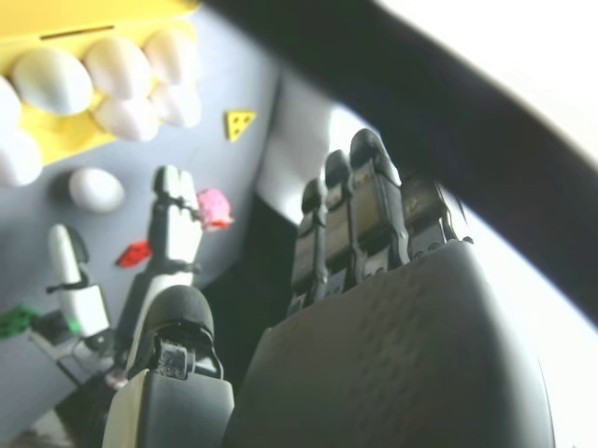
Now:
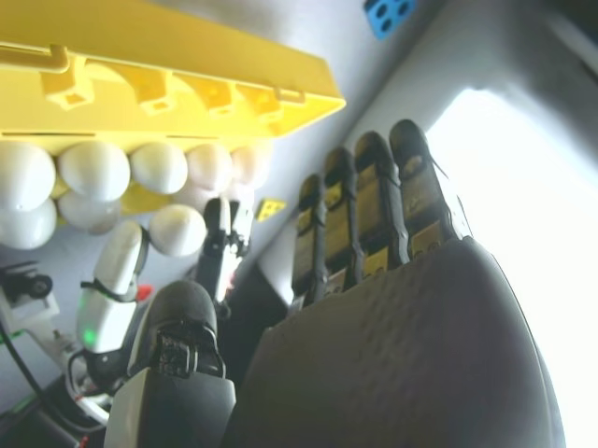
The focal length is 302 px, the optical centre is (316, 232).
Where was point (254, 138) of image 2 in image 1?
[163, 18]
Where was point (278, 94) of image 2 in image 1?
out of view
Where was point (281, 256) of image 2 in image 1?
[277, 179]
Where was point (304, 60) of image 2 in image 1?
out of view
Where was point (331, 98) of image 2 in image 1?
out of view
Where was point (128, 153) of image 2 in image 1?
[8, 76]
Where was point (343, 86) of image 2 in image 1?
out of view
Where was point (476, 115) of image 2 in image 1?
out of view
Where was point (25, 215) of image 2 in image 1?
out of view
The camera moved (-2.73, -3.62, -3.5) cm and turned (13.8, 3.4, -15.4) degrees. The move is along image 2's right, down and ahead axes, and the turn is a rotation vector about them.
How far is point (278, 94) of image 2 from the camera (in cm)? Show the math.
In image 1: out of view, so can't triangulate
Depth by eye ≈ 17.6 cm
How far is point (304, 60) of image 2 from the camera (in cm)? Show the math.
In image 1: out of view, so can't triangulate
Depth by eye ≈ 20.6 cm
